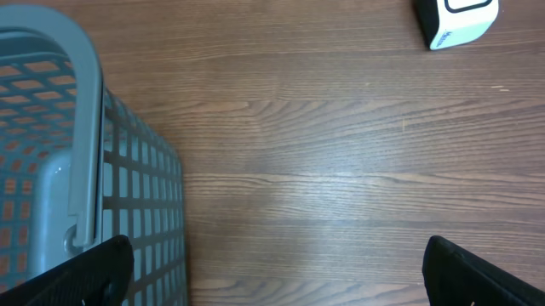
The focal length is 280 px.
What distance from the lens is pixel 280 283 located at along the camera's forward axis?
0.412m

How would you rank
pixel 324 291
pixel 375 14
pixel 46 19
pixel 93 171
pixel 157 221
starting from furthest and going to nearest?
pixel 375 14 > pixel 324 291 > pixel 157 221 > pixel 46 19 > pixel 93 171

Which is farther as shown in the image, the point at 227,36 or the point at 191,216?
the point at 227,36

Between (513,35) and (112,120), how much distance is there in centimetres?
61.0

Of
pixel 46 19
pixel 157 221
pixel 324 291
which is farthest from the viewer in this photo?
pixel 324 291

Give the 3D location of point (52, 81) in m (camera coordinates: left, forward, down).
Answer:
(0.221, 0.273, -0.072)

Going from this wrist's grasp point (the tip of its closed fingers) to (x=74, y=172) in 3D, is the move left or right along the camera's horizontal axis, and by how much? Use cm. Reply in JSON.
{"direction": "left", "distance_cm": 12.0}

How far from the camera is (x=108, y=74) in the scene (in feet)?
1.633

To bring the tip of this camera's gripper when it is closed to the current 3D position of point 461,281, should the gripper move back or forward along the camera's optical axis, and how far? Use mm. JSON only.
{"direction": "back", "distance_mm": 22}

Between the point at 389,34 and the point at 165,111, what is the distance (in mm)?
409

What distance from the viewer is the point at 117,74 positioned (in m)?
0.496

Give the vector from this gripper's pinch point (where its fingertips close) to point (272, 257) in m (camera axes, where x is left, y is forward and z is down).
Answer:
(0.002, 0.324, 0.125)

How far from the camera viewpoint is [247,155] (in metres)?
0.452

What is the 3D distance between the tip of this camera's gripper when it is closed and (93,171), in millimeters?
133

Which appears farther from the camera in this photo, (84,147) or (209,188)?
(209,188)

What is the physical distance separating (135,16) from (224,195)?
1.250 ft

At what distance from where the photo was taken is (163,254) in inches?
12.35

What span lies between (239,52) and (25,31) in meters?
0.327

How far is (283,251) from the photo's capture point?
0.420 metres

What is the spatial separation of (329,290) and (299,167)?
0.619 feet

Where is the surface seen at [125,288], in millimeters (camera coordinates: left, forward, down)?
(48, 89, 44)

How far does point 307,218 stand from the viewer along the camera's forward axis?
1.401 feet

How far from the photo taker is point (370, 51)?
1.549 ft

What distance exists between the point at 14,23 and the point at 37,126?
203 millimetres

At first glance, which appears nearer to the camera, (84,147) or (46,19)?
(84,147)

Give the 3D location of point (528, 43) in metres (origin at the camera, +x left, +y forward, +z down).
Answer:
(-0.424, 0.456, -0.183)

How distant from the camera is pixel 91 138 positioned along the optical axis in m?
0.171
